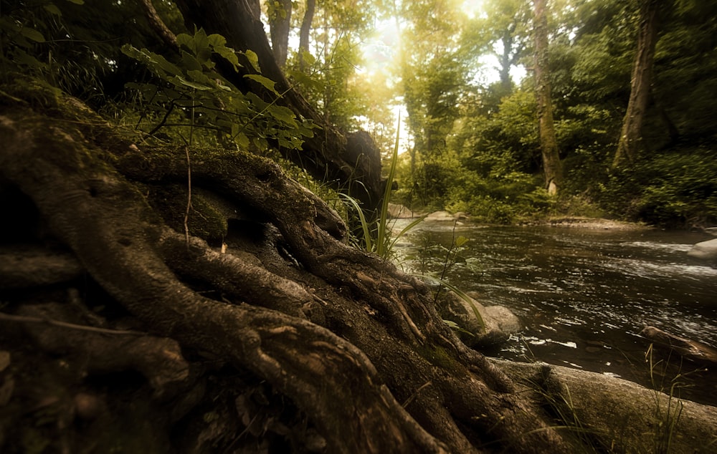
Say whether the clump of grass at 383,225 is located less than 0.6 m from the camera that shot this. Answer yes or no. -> No
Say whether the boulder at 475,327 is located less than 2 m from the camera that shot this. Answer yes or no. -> Yes
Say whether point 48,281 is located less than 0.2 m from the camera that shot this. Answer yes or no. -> No
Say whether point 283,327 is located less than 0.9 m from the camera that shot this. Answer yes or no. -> Yes
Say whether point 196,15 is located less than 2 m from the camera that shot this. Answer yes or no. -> Yes
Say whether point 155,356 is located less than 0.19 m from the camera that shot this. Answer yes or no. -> No
